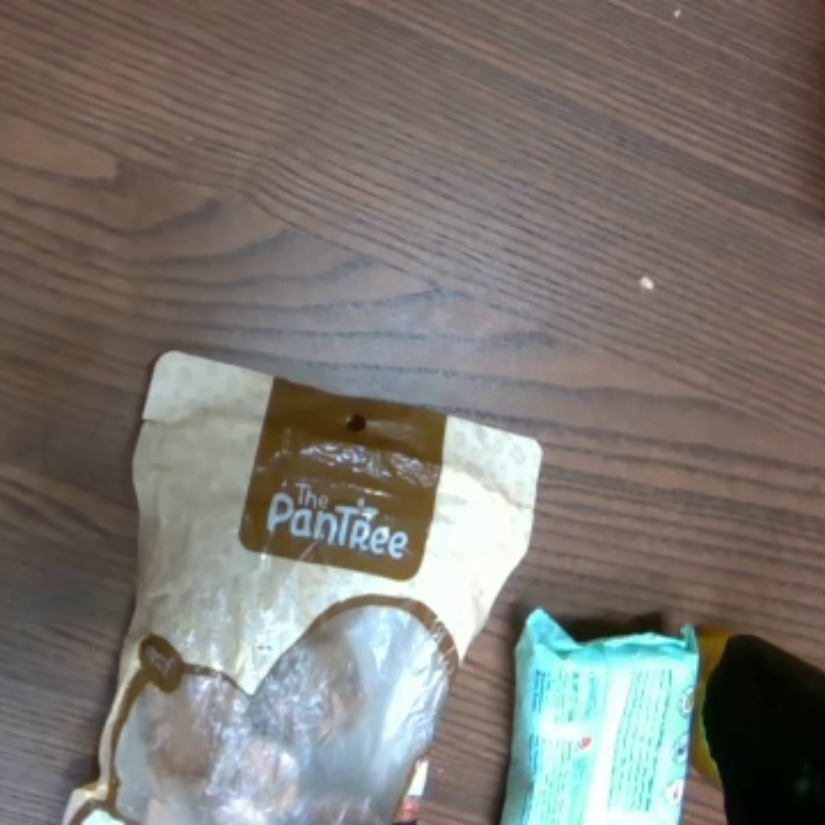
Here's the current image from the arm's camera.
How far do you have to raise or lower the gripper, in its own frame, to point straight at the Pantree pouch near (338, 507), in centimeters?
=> Shift 7.7 centimeters down.
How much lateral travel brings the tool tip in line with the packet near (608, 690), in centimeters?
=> I'd say 11.6 centimeters to the right.
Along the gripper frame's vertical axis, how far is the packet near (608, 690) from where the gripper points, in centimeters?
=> The gripper should go 15.2 centimeters down.
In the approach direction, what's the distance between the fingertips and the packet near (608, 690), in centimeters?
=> 14.2 centimeters.
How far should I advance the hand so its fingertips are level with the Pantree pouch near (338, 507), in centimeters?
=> I'd say 15.7 centimeters.
